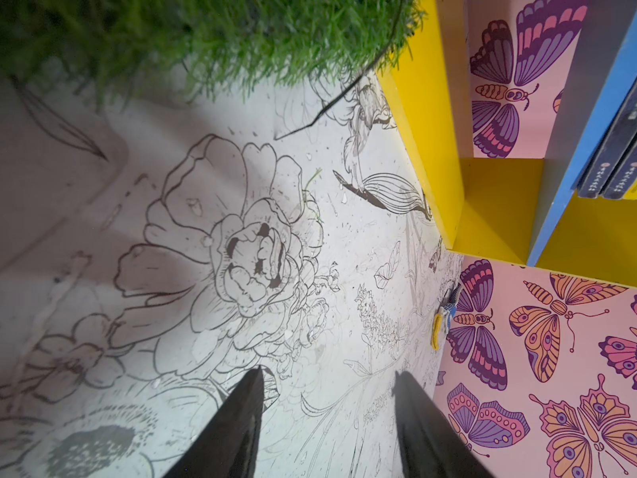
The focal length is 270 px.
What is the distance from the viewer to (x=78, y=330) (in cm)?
8.2

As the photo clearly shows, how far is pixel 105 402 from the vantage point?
91 mm

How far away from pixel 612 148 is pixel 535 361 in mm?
687

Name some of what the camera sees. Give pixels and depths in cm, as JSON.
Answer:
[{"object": "grass mat", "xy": [209, 41], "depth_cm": 7.2}]

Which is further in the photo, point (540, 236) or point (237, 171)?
point (540, 236)

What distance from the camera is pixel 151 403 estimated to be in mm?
104

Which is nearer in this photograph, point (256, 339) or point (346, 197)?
point (256, 339)

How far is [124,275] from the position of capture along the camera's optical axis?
0.293ft

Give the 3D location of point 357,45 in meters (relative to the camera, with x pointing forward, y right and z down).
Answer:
(0.109, 0.017, -0.075)

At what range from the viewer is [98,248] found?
83 millimetres

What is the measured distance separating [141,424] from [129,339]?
0.108ft

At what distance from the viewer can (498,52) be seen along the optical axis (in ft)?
1.482

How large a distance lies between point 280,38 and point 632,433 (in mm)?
927

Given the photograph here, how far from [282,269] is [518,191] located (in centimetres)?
53.4

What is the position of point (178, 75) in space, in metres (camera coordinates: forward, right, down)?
(0.092, -0.047, -0.052)

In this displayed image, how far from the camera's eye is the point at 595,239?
0.417 m

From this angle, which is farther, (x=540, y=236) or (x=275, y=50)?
(x=540, y=236)

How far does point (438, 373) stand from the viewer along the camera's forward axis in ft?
2.480
